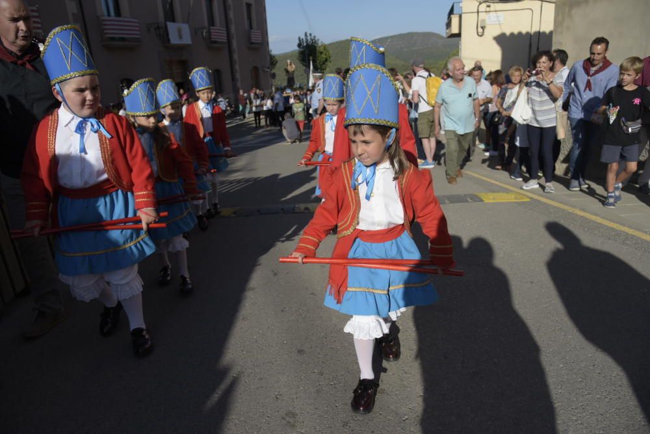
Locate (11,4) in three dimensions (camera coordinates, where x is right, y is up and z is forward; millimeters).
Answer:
(-2215, 1501, 3240)

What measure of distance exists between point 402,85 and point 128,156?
8881mm

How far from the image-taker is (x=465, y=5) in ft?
78.7

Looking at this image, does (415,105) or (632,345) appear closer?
(632,345)

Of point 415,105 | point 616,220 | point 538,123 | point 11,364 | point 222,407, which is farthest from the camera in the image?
point 415,105

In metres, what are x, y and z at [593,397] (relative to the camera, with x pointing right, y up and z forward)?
(1.50, -1.01, 2.56)

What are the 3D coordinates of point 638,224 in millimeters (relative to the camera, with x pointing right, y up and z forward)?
(3541, -88, 5180)

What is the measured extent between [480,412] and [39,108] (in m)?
3.74

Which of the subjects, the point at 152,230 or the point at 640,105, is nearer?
the point at 152,230

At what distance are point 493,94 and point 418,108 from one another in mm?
2063

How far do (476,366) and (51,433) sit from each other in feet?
8.26

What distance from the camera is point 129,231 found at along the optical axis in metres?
3.08

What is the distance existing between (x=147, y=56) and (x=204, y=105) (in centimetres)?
2184

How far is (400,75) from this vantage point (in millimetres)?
11453

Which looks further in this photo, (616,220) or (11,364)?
(616,220)

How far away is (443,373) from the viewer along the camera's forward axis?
113 inches

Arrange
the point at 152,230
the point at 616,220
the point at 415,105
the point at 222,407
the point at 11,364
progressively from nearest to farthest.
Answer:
the point at 222,407, the point at 11,364, the point at 152,230, the point at 616,220, the point at 415,105

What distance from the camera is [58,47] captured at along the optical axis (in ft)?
9.10

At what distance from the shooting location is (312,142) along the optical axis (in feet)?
18.1

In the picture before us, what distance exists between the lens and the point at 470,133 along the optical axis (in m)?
7.65

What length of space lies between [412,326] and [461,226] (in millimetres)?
2407

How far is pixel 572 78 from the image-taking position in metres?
6.63

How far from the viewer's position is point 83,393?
2875 mm
